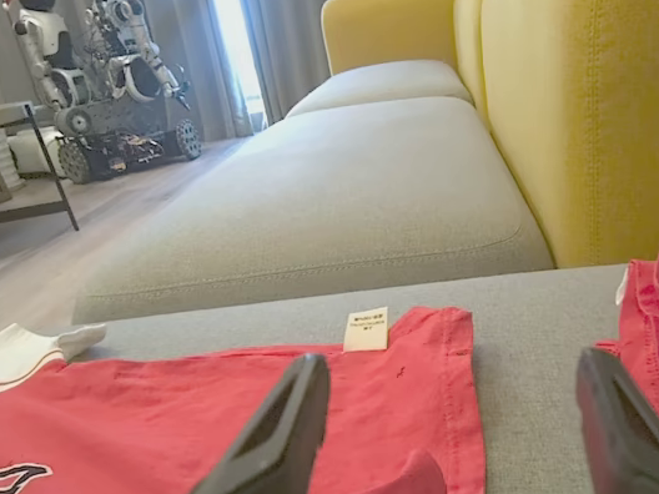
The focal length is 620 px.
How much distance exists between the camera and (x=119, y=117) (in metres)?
3.514

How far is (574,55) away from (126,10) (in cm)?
334.3

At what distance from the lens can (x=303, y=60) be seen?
3.825 metres

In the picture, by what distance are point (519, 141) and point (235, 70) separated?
10.705 feet

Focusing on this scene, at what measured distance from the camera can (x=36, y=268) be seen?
2.105 metres

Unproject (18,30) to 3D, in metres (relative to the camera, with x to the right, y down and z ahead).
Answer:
(-1.590, -1.108, 3.650)

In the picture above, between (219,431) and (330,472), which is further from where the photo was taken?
(219,431)

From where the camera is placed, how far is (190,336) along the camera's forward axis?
1.517 ft

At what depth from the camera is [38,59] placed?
144.53 inches

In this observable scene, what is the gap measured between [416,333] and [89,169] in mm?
3362

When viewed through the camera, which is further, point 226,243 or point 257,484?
point 226,243

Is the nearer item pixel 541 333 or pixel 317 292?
pixel 541 333

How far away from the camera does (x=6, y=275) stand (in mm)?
2109

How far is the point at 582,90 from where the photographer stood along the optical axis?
1.817 ft

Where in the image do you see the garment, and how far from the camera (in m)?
(58,434), 0.347 m

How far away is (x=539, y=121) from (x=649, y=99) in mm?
186

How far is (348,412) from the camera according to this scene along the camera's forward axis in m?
0.308

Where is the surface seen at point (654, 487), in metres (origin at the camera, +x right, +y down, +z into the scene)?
(0.041, 0.030, 0.069)
